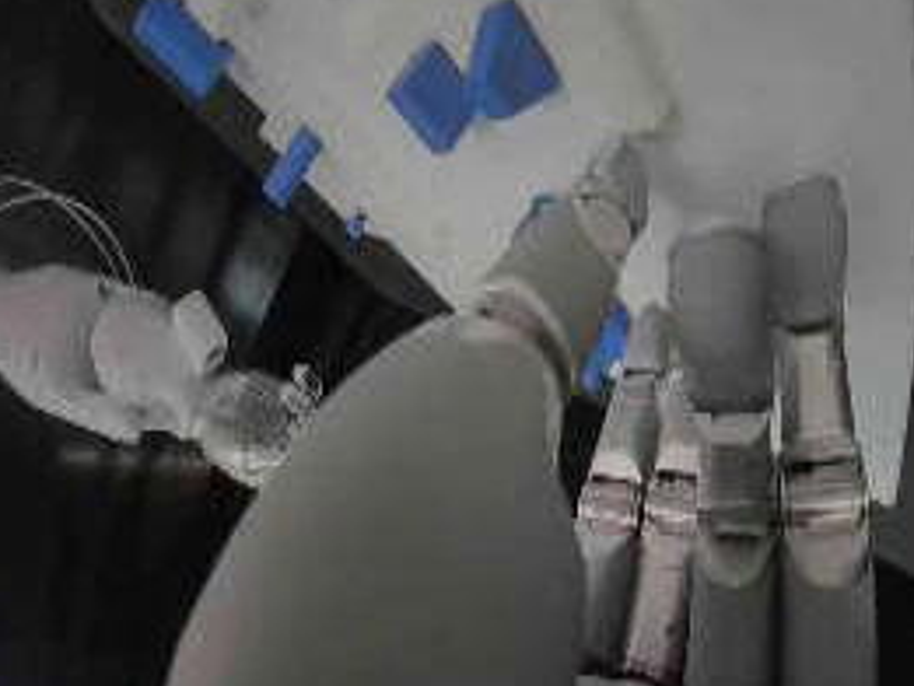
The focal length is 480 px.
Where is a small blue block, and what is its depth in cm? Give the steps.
Position in the image: (513, 71)
Edges: (479, 27), (526, 105)
Apparent size = √((526 - 479)² + (105 - 27)²) = 91 px
True size ≈ 1.8 cm
Depth = focal length × true size / apparent size = 480 × 1.8 / 91 = 9.5 cm
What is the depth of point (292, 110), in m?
0.243
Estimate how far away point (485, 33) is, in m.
0.094
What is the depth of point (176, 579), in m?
1.245
